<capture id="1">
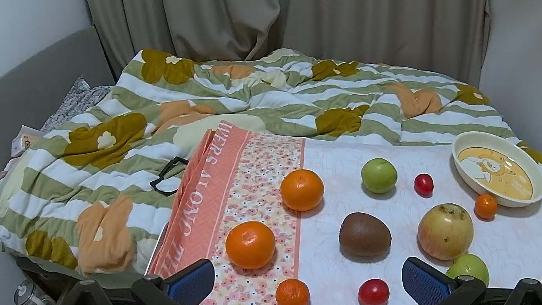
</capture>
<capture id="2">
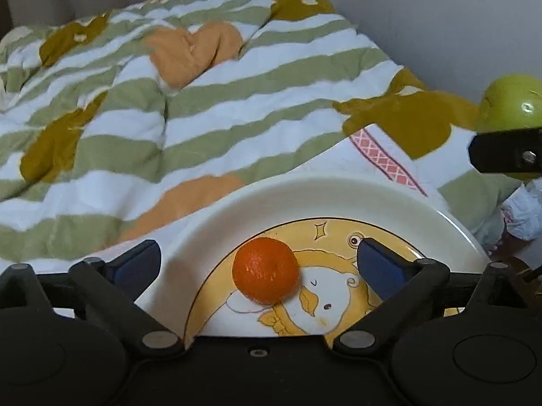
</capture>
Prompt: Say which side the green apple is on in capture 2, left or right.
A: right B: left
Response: A

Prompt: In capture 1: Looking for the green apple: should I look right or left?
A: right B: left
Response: A

